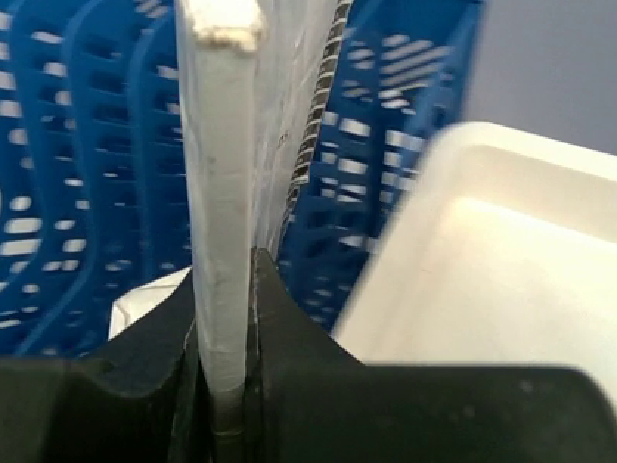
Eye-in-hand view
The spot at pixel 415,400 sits 3 cm from the camera.
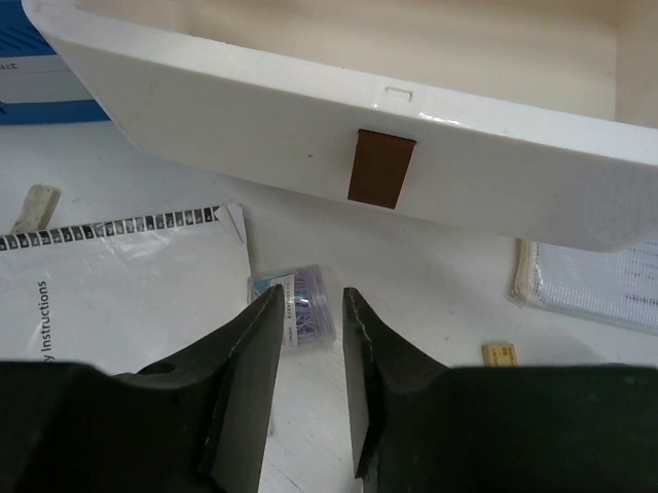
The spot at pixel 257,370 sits 10 cm from the camera.
